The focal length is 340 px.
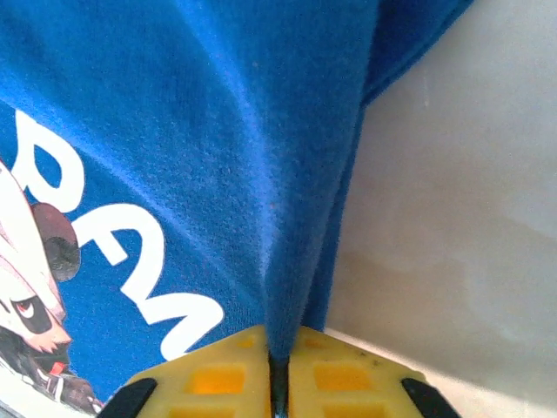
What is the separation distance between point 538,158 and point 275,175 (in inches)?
2.02

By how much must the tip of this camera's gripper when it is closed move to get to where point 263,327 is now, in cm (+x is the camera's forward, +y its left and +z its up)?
(-0.7, 0.5, 0.6)

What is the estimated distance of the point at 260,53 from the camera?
0.074m

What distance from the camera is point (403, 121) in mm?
69

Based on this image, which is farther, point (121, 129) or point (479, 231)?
point (121, 129)

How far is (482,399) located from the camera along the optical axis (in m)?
0.085

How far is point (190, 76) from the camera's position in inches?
3.38

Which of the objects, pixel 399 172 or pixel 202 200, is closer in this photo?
pixel 399 172

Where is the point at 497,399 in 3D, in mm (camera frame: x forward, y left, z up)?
(83, -54, -46)

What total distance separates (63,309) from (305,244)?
4.32 inches

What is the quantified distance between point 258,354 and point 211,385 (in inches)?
0.45

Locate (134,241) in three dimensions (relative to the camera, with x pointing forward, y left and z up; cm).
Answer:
(11.0, 4.7, -0.9)

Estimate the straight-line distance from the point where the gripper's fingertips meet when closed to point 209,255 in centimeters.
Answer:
3.2

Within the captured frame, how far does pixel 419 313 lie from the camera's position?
85 mm

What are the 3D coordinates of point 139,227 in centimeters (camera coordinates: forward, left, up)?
(10.8, 4.4, -0.5)

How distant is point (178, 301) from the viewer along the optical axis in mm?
111

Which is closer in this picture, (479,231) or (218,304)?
(479,231)

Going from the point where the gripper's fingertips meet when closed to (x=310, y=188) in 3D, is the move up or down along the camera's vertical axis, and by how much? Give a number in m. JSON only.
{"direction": "up", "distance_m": 0.041}

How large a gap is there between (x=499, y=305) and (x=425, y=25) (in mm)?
61

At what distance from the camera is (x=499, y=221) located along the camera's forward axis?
6.7cm

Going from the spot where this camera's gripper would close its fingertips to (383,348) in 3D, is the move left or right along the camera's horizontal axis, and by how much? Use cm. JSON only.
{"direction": "right", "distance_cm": 2.8}

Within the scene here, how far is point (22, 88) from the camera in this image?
102 millimetres

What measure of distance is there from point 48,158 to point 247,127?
77mm

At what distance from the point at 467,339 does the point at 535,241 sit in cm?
3.0

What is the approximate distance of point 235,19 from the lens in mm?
74
